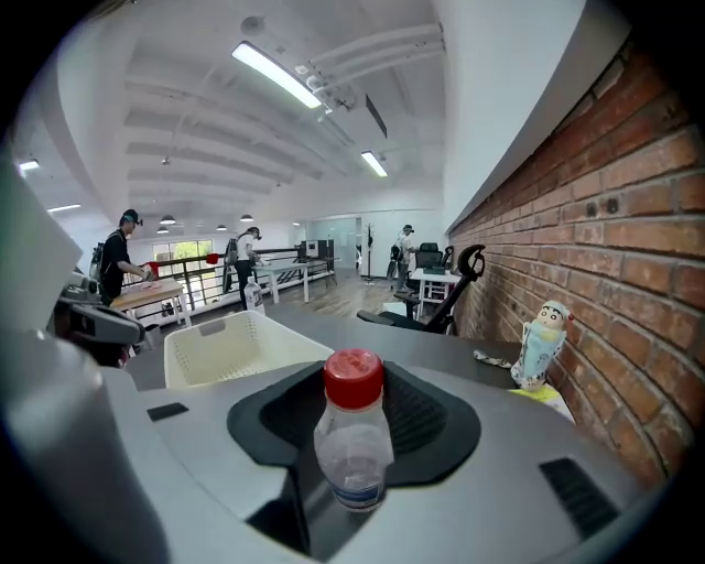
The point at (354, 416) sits 0.08 meters from the camera.
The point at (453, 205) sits 1.92 meters from the camera.
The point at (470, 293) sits 1.40 meters from the camera.
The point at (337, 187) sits 5.21 meters from the camera.
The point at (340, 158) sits 4.01 meters from the camera.
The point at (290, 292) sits 3.92 meters from the camera.
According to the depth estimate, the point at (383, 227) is 4.89 meters from the camera.
